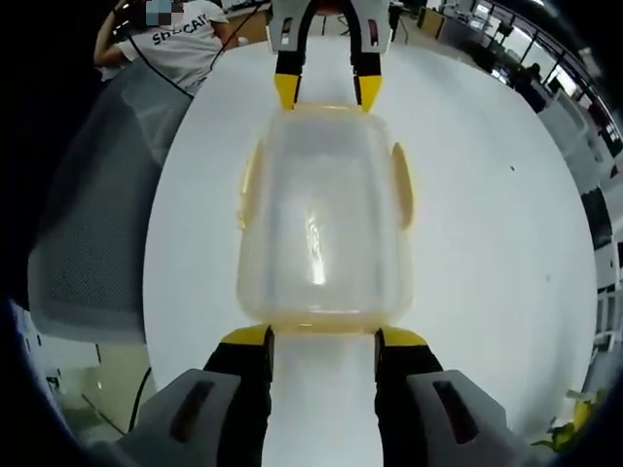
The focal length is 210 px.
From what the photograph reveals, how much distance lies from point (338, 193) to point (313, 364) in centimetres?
16.1

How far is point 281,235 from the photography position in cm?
17.2

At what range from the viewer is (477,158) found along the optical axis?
23.7 cm

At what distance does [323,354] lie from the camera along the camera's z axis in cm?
16.7

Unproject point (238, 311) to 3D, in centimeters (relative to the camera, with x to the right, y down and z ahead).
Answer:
(-7.7, 7.2, 17.9)

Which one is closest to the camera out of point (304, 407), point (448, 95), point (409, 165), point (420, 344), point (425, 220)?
point (420, 344)

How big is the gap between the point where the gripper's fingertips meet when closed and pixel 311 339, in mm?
61

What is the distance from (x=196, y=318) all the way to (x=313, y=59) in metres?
0.489

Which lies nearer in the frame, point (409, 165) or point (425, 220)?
point (425, 220)

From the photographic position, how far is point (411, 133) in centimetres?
24.3

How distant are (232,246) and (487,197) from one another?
333 mm

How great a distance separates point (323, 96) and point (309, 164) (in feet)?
0.521

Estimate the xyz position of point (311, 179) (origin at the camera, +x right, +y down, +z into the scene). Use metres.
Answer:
(-0.008, -0.055, 0.193)

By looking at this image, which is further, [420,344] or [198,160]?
[198,160]

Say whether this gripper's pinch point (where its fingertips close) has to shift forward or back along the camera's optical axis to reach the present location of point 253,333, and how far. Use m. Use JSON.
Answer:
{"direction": "back", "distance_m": 0.036}

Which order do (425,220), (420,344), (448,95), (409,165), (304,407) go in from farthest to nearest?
(448,95) → (409,165) → (425,220) → (304,407) → (420,344)

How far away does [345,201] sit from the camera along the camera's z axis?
18.4 cm

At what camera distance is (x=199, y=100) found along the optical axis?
27.9 centimetres

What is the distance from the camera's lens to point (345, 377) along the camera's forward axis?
160 millimetres

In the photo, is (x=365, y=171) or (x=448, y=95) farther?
(x=448, y=95)

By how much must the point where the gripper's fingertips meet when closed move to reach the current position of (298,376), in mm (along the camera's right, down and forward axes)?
(-30, 75, 33)

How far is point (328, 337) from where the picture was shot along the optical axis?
172mm

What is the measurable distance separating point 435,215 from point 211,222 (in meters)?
0.250

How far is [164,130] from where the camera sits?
10.63 inches

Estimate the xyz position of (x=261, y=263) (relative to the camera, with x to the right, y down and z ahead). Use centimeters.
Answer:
(-4.7, 2.2, 16.5)

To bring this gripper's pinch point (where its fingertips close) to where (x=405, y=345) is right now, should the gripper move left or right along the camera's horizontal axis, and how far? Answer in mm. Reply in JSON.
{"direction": "right", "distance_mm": 29}

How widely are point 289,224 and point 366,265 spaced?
7.3 cm
